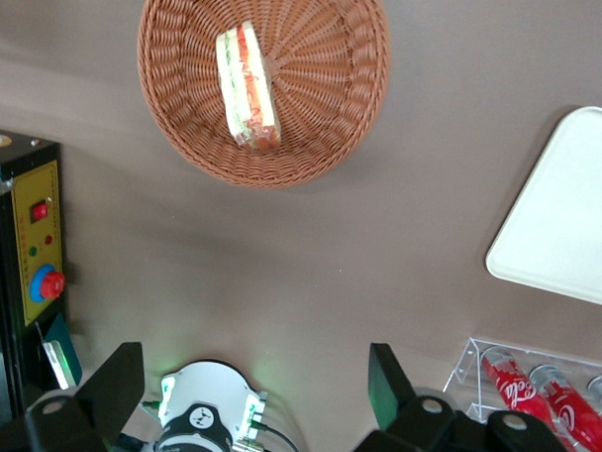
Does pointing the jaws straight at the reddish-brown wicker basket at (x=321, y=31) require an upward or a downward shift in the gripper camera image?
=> To face the reddish-brown wicker basket head-on, the arm should shift in its camera frame up.
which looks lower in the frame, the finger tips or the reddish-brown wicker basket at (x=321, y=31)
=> In the frame, the finger tips appear lower than the reddish-brown wicker basket at (x=321, y=31).
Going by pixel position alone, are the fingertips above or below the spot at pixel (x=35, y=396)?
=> In the picture, the fingertips are above the spot at pixel (x=35, y=396).
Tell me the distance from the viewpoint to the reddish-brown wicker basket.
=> From the look of it, the reddish-brown wicker basket is 46.8 cm from the camera.
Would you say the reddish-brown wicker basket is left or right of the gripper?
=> Horizontally, the reddish-brown wicker basket is offset from the gripper to the right.
